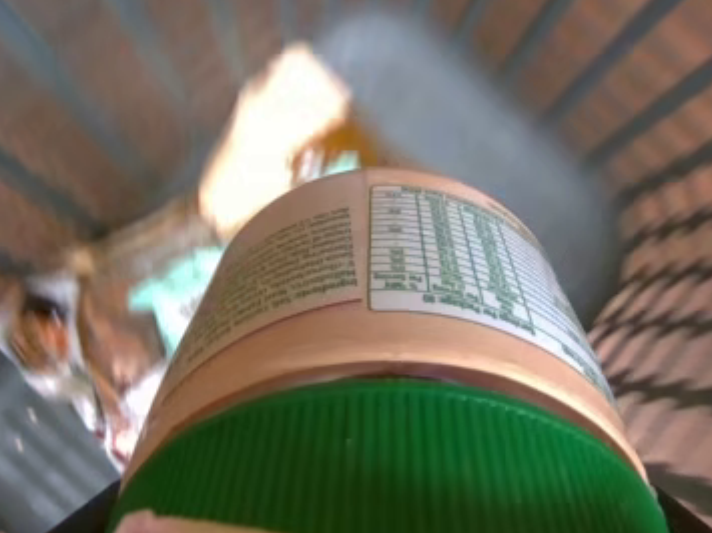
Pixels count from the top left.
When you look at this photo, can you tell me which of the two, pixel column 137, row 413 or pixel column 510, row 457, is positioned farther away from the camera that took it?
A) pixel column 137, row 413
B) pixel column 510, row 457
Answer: A)
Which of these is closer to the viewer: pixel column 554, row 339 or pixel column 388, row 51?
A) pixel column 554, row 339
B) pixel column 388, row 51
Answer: A)
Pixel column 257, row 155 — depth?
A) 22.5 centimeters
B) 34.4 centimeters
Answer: B)
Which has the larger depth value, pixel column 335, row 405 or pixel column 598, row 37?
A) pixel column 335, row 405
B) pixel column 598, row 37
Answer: B)
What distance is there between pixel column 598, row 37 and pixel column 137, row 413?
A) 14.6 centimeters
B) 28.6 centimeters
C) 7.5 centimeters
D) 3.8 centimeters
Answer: B)
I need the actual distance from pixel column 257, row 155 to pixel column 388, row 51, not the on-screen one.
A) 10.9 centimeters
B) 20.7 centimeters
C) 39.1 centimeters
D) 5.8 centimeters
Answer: A)
